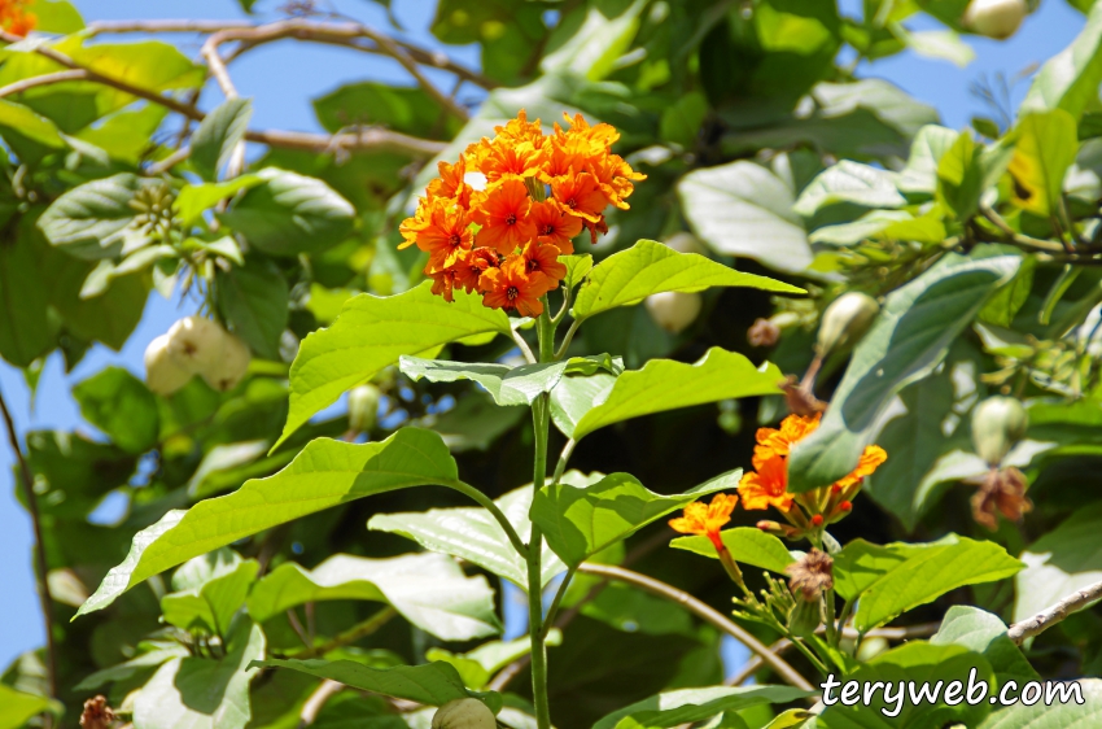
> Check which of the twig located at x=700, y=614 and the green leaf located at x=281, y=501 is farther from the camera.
The twig
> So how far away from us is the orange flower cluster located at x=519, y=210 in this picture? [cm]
Approximately 62.4 centimetres
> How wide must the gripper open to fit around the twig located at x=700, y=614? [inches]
Approximately 0.3 inches
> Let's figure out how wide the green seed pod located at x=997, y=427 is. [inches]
Approximately 1.0 inches
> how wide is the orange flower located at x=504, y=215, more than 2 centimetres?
Yes
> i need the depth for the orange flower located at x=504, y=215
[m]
Approximately 0.628 metres
